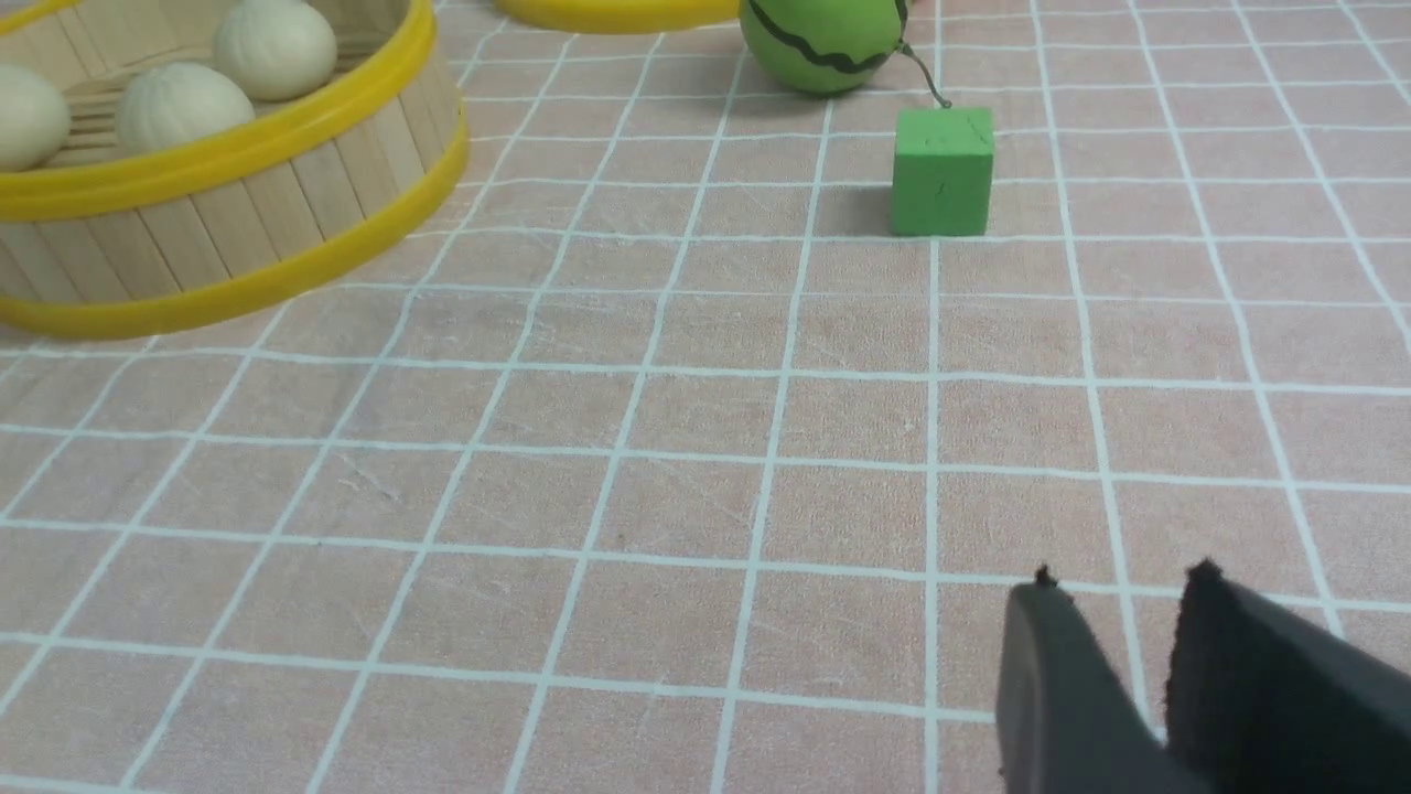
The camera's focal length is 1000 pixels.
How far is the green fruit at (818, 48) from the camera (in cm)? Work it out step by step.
True span ≈ 7.0 cm
Edges: (747, 48), (902, 48)
Apparent span = 902 - 747 = 155 px
Distance from the camera = focal length × true span / apparent span = 1000 × 7.0 / 155 = 45.2 cm
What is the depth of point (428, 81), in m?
0.42
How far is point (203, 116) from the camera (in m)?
0.38
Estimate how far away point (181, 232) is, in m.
0.36
